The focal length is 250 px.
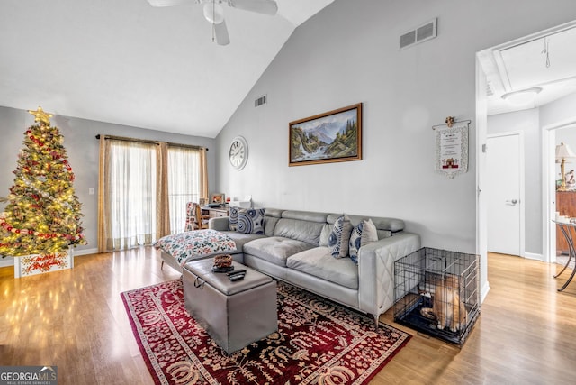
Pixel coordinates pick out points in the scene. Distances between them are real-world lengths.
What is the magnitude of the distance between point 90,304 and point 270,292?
2.10 m

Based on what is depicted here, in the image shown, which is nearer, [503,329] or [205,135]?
[503,329]

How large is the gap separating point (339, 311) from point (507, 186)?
3.96 meters

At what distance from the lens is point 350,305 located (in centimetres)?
231

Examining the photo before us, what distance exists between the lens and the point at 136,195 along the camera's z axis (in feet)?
17.2

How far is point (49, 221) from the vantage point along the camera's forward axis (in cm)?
386

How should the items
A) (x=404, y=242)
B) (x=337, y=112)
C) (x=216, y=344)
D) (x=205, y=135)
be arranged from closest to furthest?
(x=216, y=344), (x=404, y=242), (x=337, y=112), (x=205, y=135)

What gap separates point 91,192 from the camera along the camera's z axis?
188 inches

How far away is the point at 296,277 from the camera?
2789 millimetres

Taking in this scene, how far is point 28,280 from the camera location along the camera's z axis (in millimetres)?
3416

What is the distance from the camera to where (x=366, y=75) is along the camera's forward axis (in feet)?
10.8

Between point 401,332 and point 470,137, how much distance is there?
194 cm

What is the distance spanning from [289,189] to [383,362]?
3004 millimetres

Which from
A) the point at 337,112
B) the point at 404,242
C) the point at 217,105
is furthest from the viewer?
the point at 217,105

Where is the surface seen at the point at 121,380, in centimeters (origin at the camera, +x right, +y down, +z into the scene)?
(-107, 120, 162)

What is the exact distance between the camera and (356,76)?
3.39 m

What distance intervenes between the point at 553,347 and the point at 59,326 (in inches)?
159

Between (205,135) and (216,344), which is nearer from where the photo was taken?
(216,344)

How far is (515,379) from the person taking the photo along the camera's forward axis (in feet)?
5.22

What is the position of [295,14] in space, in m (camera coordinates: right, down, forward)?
(0.12, -2.73, 3.90)

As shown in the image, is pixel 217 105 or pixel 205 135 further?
pixel 205 135

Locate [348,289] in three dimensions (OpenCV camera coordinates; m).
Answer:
(0.56, 0.89, 2.32)

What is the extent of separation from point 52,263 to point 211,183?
132 inches
